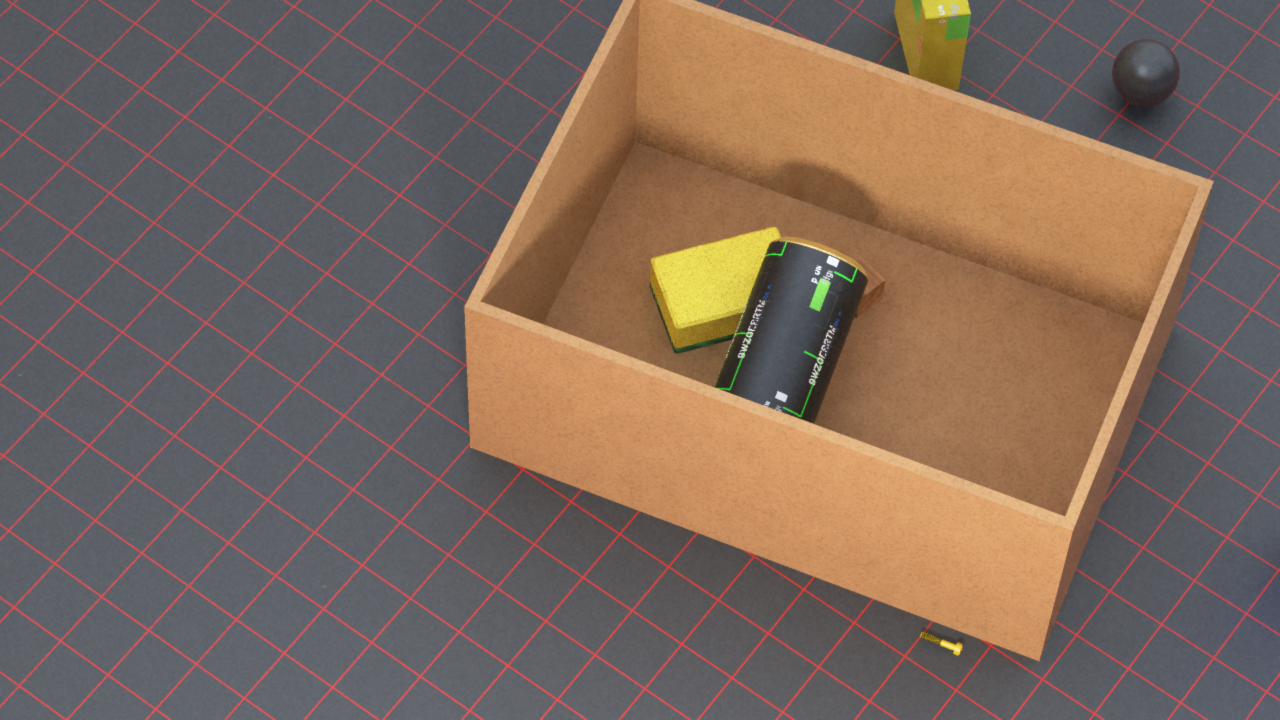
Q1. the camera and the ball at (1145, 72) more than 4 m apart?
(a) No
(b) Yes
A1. a

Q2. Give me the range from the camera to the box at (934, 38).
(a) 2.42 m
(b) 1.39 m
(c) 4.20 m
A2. a

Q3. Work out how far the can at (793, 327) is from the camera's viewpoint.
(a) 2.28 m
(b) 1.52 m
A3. a

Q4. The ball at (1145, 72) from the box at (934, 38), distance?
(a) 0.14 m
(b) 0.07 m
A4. a

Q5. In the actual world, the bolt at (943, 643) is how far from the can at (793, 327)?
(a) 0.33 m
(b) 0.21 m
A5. b

